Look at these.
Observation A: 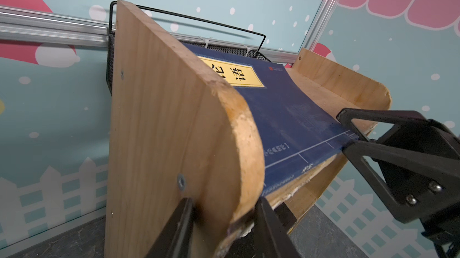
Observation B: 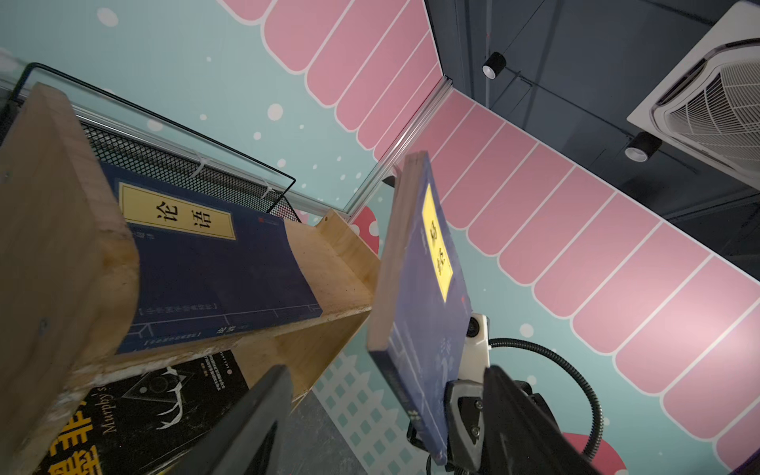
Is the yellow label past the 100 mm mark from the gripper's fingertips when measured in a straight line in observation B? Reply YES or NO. YES
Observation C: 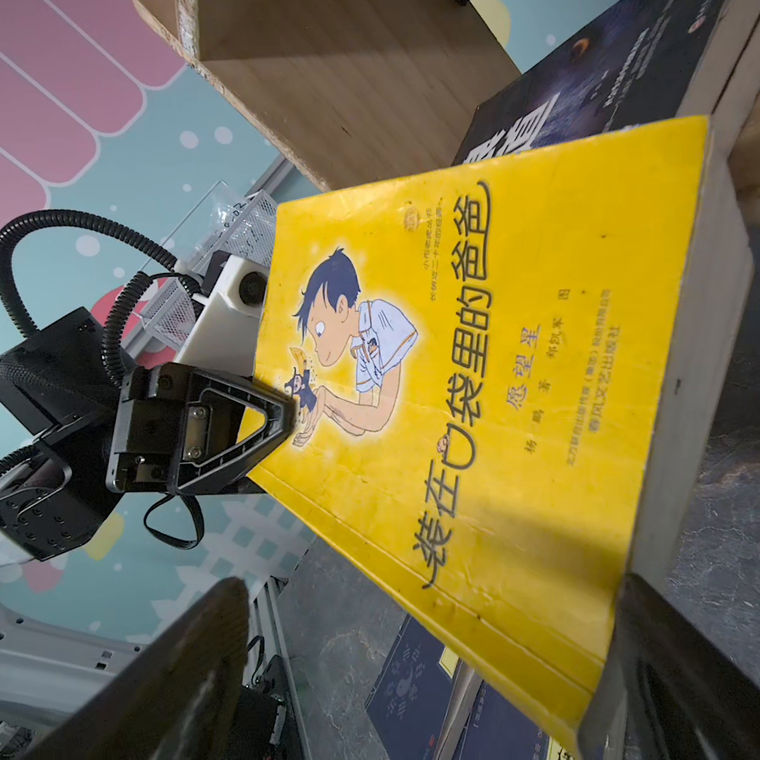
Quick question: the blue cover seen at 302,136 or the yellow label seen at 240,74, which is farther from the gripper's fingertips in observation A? yellow label
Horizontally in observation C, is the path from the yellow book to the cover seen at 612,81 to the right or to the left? right
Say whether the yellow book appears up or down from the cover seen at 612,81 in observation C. down
